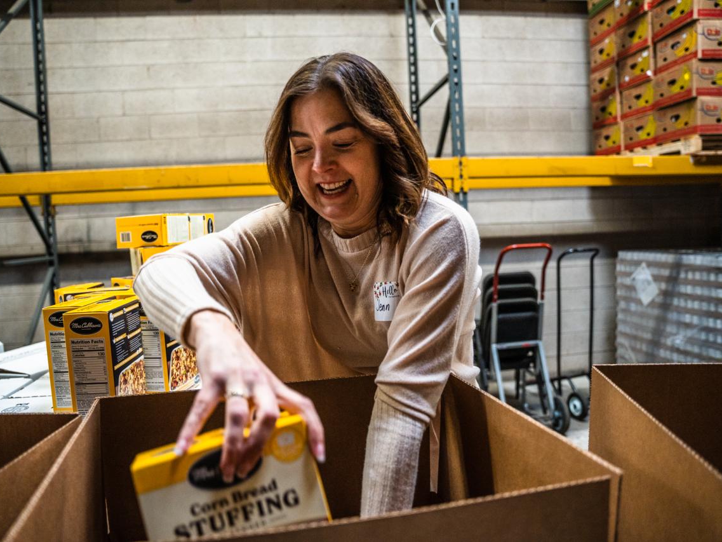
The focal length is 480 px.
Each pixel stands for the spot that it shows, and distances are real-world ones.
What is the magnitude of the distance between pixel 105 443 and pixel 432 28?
10.8 feet

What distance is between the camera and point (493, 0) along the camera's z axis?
395 cm

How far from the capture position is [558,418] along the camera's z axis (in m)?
3.14

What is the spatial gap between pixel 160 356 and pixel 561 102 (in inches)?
156

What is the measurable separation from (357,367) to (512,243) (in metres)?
3.27

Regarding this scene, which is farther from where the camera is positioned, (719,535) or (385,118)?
(385,118)

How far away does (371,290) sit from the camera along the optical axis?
100 cm

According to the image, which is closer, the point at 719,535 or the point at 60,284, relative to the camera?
the point at 719,535

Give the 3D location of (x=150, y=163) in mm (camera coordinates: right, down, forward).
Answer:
(-1640, -834, 3681)

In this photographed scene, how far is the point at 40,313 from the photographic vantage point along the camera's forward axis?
3.48 m

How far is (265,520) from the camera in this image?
485 mm

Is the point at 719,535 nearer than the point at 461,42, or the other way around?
the point at 719,535

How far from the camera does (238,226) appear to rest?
1013mm

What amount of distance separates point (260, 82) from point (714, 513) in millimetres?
3873

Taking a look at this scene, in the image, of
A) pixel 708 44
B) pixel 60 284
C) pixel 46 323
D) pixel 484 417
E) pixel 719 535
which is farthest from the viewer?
pixel 60 284

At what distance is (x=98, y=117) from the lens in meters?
3.63

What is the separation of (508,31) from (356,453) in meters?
4.07

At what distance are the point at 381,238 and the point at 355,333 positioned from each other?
0.21 metres

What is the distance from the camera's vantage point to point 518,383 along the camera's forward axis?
356 centimetres

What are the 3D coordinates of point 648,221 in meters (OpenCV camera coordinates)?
(2.49, -0.43, 4.21)

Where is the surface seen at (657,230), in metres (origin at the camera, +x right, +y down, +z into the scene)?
(2.58, -0.35, 4.23)

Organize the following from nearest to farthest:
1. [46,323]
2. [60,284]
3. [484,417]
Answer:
[484,417] < [46,323] < [60,284]

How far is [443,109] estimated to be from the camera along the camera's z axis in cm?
395
